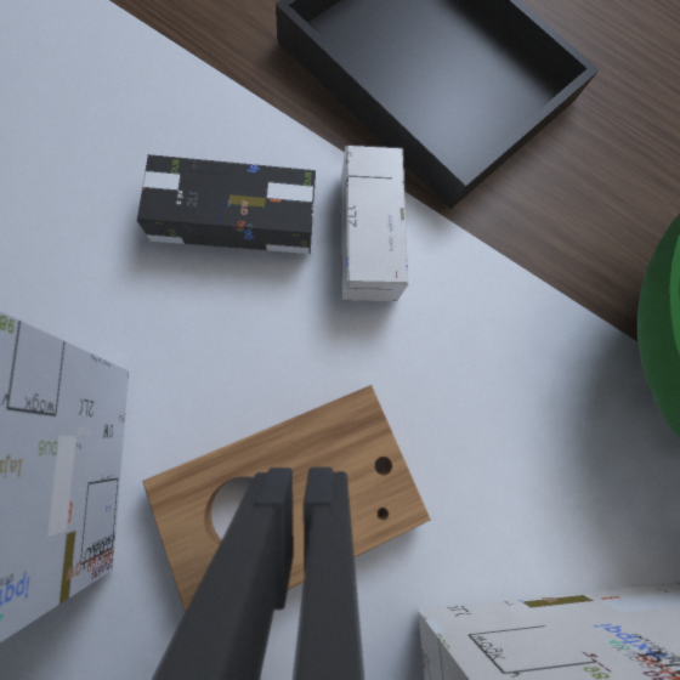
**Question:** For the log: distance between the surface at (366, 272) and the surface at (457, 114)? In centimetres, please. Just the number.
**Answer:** 10.8

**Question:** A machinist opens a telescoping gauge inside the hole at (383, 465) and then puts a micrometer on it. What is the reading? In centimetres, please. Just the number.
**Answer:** 0.7

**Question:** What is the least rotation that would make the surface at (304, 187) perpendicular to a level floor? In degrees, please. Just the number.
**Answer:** 90

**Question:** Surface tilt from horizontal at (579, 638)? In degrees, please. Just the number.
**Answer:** 90

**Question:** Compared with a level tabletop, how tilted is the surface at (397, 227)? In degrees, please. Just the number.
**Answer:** 1

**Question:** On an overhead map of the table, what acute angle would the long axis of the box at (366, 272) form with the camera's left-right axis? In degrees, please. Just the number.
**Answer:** 90

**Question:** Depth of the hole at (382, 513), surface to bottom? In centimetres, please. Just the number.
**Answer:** 0.8

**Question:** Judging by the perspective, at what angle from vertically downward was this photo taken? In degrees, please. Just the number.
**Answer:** 15

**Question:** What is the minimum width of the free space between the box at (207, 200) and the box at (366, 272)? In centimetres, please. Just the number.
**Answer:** 1.3

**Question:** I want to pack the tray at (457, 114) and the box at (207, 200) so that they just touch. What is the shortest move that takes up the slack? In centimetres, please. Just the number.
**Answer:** 4.5

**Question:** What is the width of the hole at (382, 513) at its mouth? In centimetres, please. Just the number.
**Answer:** 0.5

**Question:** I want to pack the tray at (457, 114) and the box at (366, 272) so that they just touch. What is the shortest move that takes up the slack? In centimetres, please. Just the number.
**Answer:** 1.0

